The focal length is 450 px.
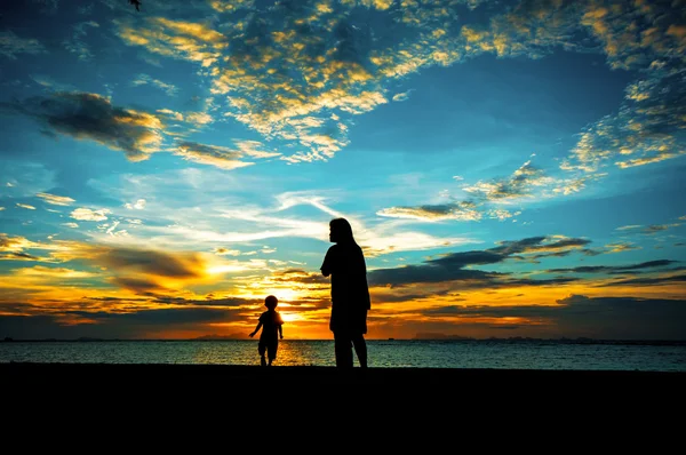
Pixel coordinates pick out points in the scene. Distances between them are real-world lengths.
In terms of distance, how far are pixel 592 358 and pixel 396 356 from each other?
2669cm

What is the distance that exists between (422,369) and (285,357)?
192 feet

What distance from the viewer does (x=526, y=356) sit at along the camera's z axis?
2778 inches

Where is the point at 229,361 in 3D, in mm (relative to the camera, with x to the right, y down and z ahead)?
(-12520, 14785, 49219)

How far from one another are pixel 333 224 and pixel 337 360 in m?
2.08

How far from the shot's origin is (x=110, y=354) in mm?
67562

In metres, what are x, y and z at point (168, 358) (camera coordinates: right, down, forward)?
(-22.70, 17.04, 58.22)

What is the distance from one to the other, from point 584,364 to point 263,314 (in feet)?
144

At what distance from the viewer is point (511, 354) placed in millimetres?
76625

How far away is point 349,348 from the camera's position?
22.1ft

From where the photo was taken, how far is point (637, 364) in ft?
152

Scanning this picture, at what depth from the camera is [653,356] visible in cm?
6850

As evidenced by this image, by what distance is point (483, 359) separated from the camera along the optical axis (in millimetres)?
58531

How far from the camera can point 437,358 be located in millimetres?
61969

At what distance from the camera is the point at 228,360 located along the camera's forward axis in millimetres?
52750

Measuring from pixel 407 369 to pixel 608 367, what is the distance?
37.3 meters

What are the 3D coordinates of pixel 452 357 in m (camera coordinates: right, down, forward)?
(15.98, 18.99, 65.44)
